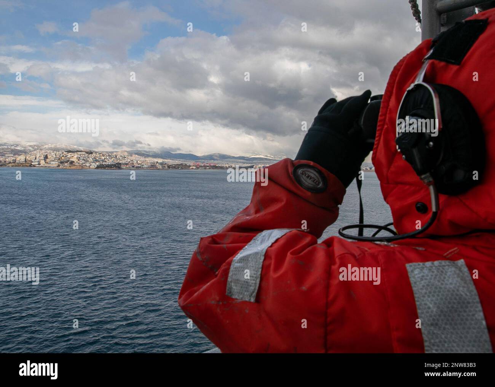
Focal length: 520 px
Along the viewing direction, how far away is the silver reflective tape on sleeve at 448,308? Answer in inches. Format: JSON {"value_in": 19.0}
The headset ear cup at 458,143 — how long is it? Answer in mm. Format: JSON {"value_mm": 98}
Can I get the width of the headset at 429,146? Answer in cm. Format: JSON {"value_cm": 16.0}
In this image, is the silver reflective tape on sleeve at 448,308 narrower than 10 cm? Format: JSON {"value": true}
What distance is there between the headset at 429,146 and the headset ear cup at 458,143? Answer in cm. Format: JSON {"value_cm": 2.8}
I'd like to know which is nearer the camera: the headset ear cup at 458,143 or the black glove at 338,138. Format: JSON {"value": "headset ear cup"}
